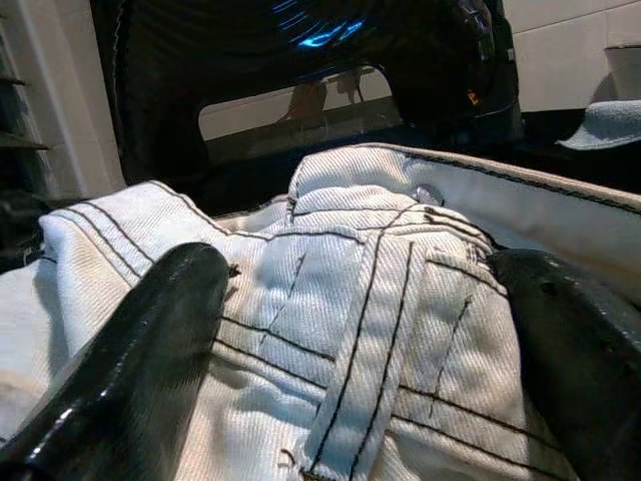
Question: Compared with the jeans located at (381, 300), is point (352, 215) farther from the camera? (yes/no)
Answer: Yes

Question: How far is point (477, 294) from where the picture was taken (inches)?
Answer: ~3.3 in

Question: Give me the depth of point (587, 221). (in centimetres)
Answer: ~9.1 cm

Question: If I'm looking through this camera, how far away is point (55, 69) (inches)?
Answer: ~38.0 in

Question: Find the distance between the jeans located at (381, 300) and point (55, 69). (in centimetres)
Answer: ~116.1 cm

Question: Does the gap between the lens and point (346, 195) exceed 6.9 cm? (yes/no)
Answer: Yes

